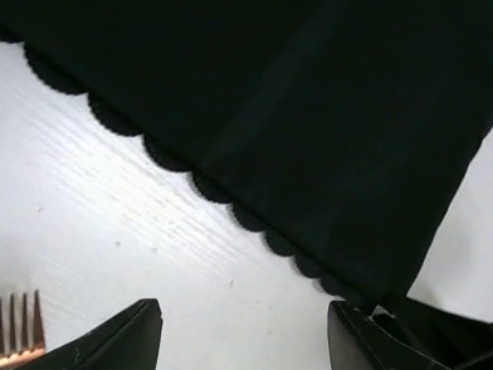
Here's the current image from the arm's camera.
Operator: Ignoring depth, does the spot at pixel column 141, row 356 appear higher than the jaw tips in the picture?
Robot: nope
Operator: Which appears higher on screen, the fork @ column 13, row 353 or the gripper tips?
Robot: the gripper tips
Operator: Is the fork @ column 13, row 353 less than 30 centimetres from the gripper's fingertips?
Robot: yep
